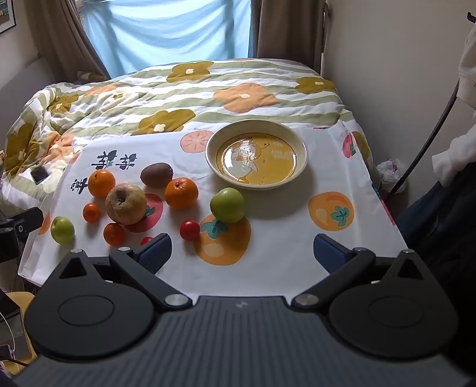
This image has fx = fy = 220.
Identify whichever of the orange at pixel (101, 180) and the bowl lies farther from the camera.
Answer:
the bowl
To pick up the green apple at pixel (227, 204), how wide is it across (m)?
Answer:
0.053 meters
Estimate the camera's range to the green apple at pixel (227, 204). (Unit: m)
Answer:
0.337 meters
